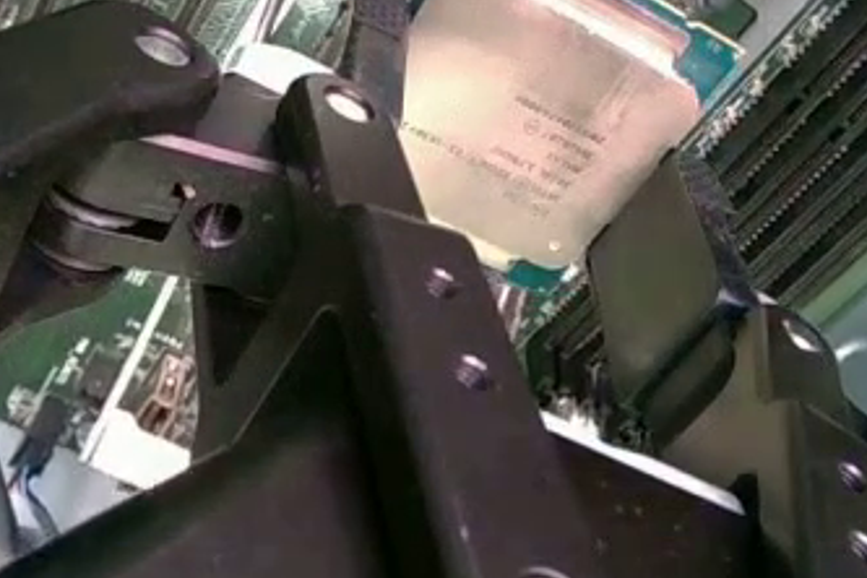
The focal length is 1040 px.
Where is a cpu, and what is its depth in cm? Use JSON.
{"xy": [550, 113], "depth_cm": 14.7}
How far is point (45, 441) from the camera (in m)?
0.223
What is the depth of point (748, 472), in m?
0.099
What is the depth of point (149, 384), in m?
0.221
